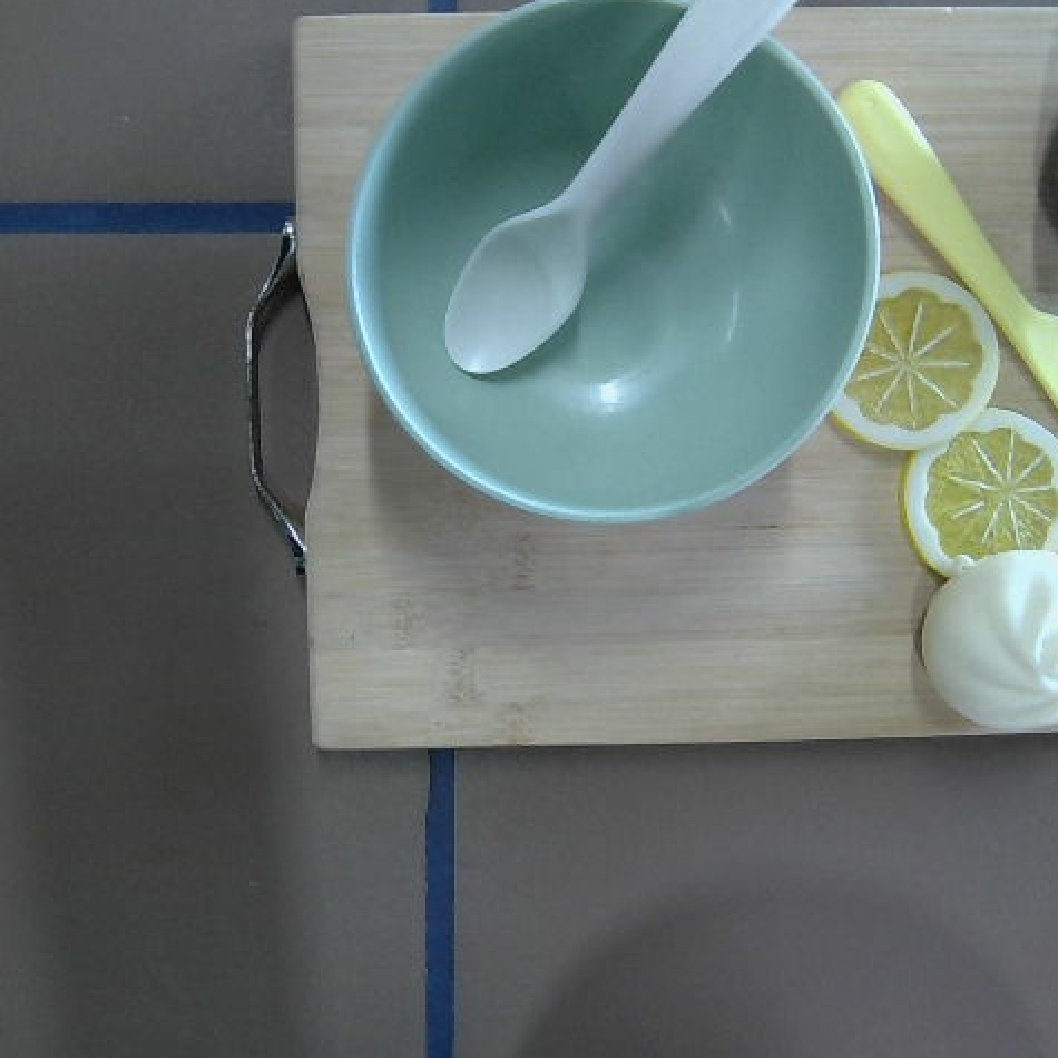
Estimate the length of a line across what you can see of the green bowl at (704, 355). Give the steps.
True size ≈ 13.4 cm
Opposite edges: (379, 141), (847, 376)
Size in pixels = sqrt((847 - 379)^2 + (376 - 141)^2) = 524 px
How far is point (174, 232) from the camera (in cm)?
34.6
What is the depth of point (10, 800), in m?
0.359
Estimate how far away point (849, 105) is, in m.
0.329
